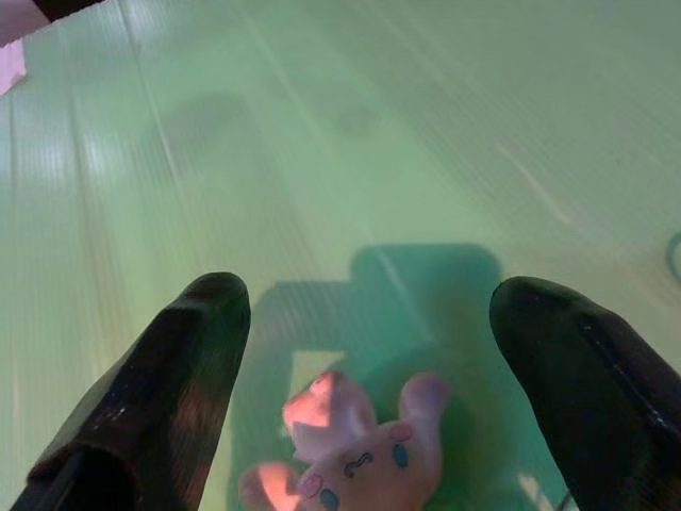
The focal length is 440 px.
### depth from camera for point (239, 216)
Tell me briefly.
16.1 cm or so.

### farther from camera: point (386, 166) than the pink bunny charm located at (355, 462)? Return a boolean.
True

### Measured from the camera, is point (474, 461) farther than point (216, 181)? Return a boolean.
False

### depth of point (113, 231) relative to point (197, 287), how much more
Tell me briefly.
I'd say 8.1 cm.

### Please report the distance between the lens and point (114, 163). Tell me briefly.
Somewhere near 18.9 cm.

